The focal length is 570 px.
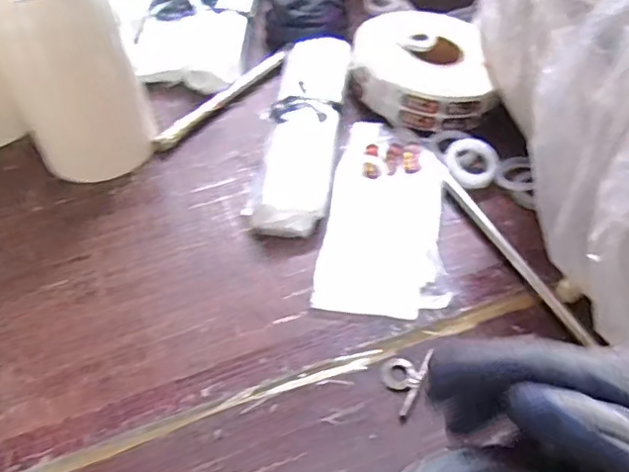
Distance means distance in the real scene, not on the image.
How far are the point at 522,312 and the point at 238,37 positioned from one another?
0.55 metres

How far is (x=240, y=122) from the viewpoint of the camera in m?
0.72

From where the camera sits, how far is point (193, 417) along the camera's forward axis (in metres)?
0.49

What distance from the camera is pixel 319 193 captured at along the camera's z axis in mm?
622

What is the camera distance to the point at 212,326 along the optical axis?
0.55 meters

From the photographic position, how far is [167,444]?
47.4cm

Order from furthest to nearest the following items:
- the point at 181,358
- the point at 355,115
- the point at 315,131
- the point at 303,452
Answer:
the point at 355,115
the point at 315,131
the point at 181,358
the point at 303,452

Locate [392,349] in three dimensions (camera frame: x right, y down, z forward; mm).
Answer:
(73, 107, 536)

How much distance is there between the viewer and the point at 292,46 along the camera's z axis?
807 millimetres

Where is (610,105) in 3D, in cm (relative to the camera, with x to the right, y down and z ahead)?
(22.0, -9.7, 42.3)

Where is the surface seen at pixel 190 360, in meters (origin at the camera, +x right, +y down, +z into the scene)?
(-0.114, 0.115, 0.527)

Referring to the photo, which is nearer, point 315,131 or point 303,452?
point 303,452

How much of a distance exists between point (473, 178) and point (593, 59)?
22.8 centimetres

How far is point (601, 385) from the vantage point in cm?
25.4

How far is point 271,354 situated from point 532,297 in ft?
0.86

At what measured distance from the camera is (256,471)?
461 mm

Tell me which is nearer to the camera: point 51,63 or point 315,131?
point 51,63

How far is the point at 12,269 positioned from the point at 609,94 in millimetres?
575

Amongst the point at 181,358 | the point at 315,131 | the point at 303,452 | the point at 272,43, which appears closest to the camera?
the point at 303,452

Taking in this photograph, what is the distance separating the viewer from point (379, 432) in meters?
0.48

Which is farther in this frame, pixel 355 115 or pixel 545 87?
pixel 355 115

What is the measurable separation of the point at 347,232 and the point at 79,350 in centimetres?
28.7

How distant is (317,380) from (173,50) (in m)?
0.53
